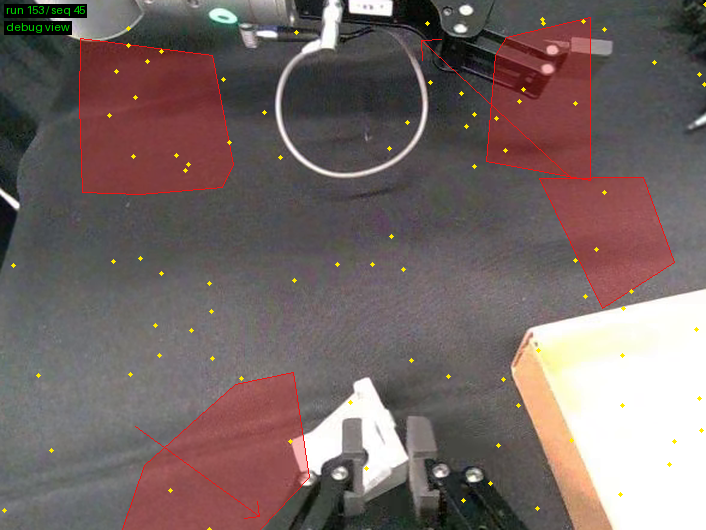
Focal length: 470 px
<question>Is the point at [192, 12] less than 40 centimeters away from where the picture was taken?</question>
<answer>yes</answer>
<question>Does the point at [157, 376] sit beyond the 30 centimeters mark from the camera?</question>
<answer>no</answer>
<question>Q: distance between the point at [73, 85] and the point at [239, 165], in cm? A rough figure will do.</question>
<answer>approximately 18 centimeters</answer>
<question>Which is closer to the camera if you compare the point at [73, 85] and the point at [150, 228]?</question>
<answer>the point at [150, 228]</answer>
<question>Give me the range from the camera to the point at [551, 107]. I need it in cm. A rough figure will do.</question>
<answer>approximately 33 centimeters</answer>
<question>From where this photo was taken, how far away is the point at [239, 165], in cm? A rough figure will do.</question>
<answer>approximately 31 centimeters</answer>
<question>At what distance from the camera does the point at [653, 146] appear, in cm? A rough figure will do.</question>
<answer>approximately 30 centimeters</answer>
